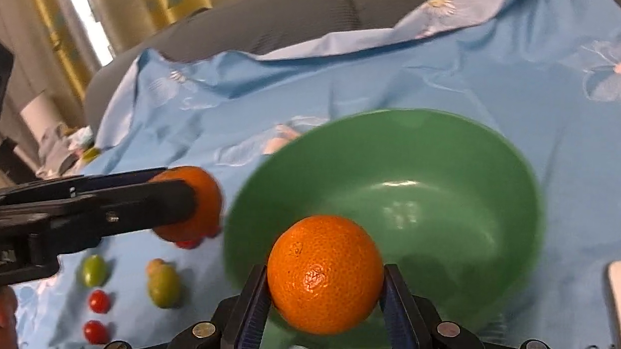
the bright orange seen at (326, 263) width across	40 mm
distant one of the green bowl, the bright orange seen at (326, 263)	The green bowl
